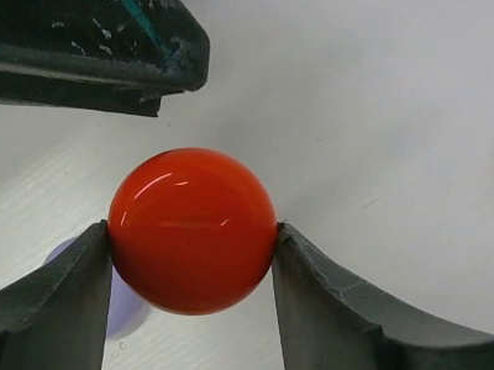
If the image is revealed gradually from the bottom up, which of the purple disc at (127, 312) or the red disc at (193, 220) appears last? -> the red disc
From the point of view of a person staring straight into this camera, is the purple disc at (127, 312) toward their right or left? -> right
